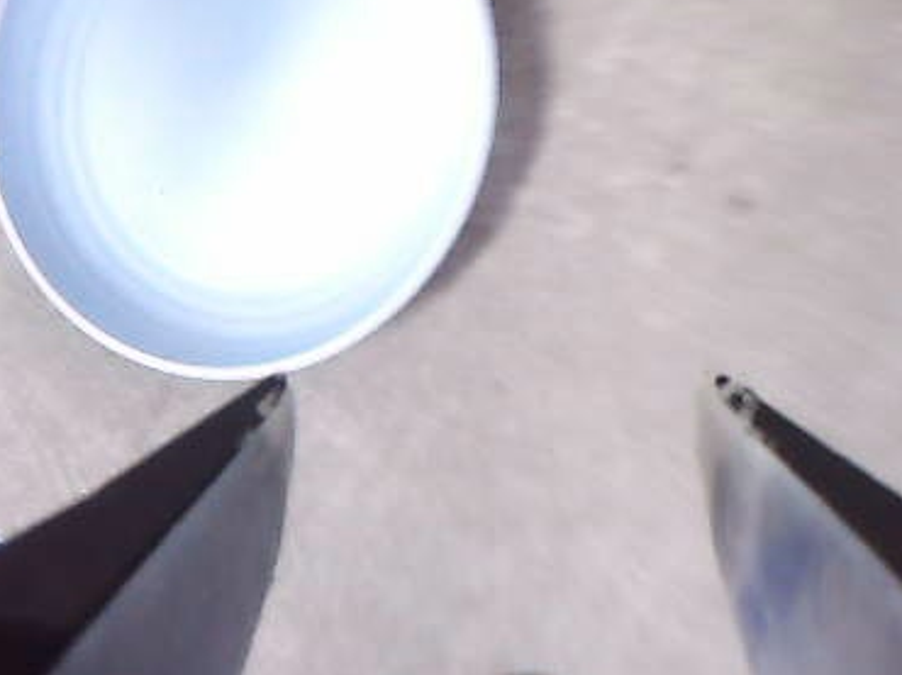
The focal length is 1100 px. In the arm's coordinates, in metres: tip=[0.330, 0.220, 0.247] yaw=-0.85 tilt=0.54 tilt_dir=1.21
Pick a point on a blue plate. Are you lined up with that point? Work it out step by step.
Blue plate: at (240, 86)
Spot straight below the gripper: (702, 343)
Offset right in the picture ≈ -0.169 m
Offset up in the picture ≈ 0.091 m
Picture right, in the arm's axes = (cos(yaw), sin(yaw)) = (cos(-0.85), sin(-0.85)) = (0.660, -0.751)
Picture up, in the arm's axes = (-sin(yaw), cos(yaw)) = (0.751, 0.660)
Move = offset right × picture right + offset up × picture up = -0.169 × (0.660, -0.751) + 0.091 × (0.751, 0.660) = (-0.043, 0.187) m
Goal = tip + move = (0.330, 0.220) + (-0.043, 0.187) = (0.287, 0.407) m
Length of the move = √((-0.043)² + 0.187²) = 0.192 m
Lined up (within 0.02 m)? 0.192 ≥ 0.02, so no
